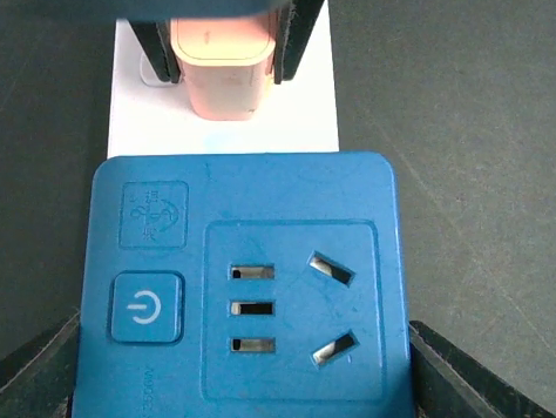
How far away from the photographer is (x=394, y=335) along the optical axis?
0.08 metres

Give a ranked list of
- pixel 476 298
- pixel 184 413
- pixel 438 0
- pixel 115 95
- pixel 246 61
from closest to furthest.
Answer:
pixel 184 413, pixel 246 61, pixel 115 95, pixel 476 298, pixel 438 0

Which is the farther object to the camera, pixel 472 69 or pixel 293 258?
pixel 472 69

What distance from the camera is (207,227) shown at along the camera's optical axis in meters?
0.09

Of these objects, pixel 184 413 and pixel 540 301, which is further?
pixel 540 301

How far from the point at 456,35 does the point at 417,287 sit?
0.11 meters

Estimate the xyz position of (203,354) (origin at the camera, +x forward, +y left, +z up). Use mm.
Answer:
(81, 13, -25)

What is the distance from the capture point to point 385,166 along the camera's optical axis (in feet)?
0.29

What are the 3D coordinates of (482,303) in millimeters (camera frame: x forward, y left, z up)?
(175, -74, -34)

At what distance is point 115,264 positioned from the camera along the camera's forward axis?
8.3 cm

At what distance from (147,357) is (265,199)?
3.5 centimetres

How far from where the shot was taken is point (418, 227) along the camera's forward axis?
0.18 m

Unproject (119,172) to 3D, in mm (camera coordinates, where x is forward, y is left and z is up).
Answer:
(87, 31, 7)

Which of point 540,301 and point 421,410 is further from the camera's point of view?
point 540,301

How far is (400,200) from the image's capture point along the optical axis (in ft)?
0.59

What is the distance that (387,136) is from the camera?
0.611 feet

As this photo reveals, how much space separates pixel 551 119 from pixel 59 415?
0.656 ft

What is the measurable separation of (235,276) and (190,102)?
3.46 inches

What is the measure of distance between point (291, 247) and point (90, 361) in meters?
0.04

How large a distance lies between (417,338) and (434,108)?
0.13 m

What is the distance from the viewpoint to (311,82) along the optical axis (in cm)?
15.9

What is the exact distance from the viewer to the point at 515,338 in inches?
6.84

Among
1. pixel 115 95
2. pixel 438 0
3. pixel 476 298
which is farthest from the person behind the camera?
pixel 438 0
